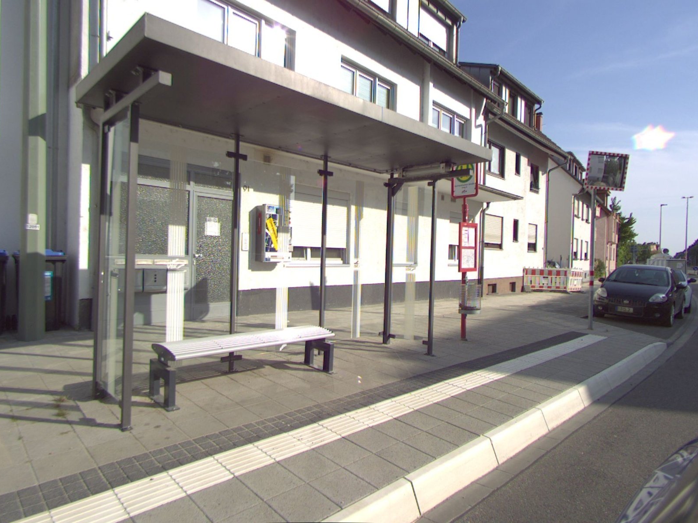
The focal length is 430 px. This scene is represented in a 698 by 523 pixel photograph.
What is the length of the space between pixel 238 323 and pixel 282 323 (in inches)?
27.7

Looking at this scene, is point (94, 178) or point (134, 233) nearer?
point (134, 233)

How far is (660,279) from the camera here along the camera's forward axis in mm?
11602

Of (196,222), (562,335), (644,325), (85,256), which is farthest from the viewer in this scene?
(644,325)

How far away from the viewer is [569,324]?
914 cm

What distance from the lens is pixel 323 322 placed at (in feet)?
24.7

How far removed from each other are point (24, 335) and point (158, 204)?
98.1 inches

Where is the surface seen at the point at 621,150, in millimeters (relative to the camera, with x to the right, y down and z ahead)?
(5443, -2152, 9056)

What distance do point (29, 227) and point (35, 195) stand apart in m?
0.38

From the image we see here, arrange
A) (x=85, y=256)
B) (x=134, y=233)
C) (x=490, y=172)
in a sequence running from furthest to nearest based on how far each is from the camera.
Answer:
(x=490, y=172), (x=85, y=256), (x=134, y=233)

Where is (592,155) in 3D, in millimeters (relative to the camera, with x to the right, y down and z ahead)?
(4812, -2026, 8929)

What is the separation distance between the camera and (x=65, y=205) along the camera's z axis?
6.35m

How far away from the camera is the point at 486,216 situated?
1539cm

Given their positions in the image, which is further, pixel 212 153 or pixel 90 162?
pixel 212 153

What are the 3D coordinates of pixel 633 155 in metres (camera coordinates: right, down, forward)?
(5.59, -2.02, 8.94)

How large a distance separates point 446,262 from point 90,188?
145 ft

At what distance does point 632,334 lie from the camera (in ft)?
28.0

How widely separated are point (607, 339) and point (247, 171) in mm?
6816

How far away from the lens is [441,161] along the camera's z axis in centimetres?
552

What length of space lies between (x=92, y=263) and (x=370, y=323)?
4.50m

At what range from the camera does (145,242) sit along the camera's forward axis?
248 inches

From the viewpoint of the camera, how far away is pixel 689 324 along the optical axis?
1127 cm
